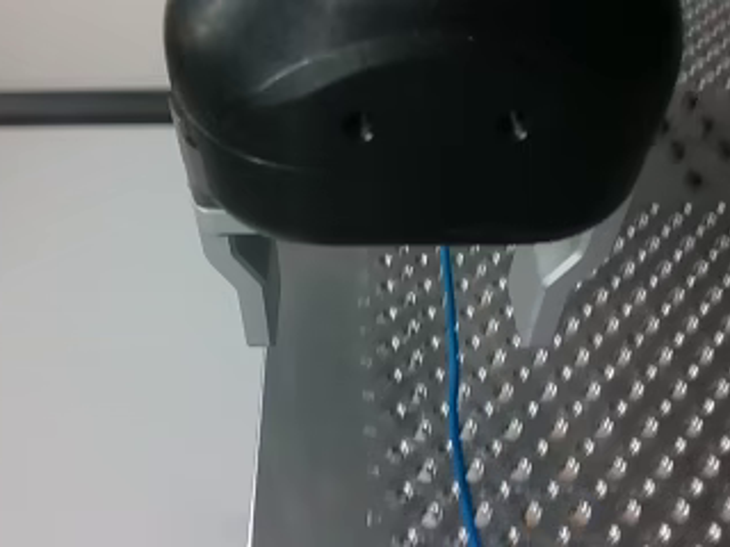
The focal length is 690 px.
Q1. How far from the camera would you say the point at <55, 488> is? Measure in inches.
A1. 11.7 inches or so.

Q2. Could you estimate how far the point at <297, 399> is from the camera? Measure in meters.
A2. Somewhere near 0.320 meters.

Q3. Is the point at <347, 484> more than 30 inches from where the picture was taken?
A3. No.

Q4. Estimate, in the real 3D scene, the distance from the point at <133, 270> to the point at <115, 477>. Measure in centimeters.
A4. They're about 14.2 centimeters apart.

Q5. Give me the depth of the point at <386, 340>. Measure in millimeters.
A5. Depth: 345 millimeters.

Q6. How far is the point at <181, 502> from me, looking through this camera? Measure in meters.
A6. Estimated at 0.292 meters.

